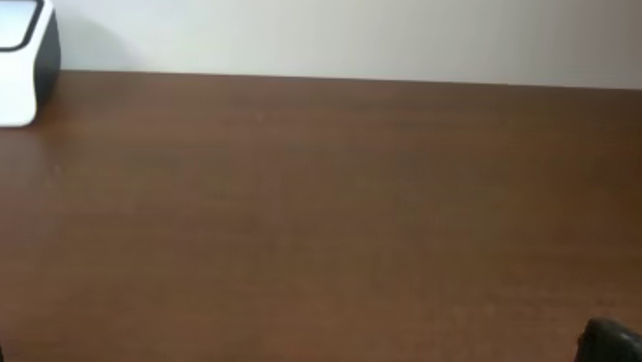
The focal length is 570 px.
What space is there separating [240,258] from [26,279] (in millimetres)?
131

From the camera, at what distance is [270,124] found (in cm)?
52.8

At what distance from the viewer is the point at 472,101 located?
610 mm

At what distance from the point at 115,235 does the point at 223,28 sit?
0.298 m

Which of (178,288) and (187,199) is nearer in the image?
(178,288)

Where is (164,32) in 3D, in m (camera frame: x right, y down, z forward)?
(-0.170, -0.161, 0.591)

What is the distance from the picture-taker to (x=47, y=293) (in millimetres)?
327

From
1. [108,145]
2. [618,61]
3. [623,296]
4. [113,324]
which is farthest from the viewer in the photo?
[618,61]

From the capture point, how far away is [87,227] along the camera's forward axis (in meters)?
0.381

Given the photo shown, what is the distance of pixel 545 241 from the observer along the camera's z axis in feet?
1.354

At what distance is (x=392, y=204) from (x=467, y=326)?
122 millimetres

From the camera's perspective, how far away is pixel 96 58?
601 millimetres

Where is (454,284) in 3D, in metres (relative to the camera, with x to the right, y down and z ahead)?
(0.083, 0.064, 0.367)

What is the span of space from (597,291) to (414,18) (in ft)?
1.130

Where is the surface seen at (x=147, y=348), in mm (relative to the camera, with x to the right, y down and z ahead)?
(-94, 90, 302)

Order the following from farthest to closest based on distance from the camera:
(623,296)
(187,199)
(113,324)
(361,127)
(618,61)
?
(618,61) → (361,127) → (187,199) → (623,296) → (113,324)

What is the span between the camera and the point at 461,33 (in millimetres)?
620

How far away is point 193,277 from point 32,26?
310 mm

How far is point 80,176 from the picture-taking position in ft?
1.413

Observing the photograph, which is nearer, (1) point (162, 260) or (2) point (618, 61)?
(1) point (162, 260)

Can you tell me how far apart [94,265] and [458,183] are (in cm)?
28.4

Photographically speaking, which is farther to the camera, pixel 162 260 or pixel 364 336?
pixel 162 260

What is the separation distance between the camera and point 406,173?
0.475m
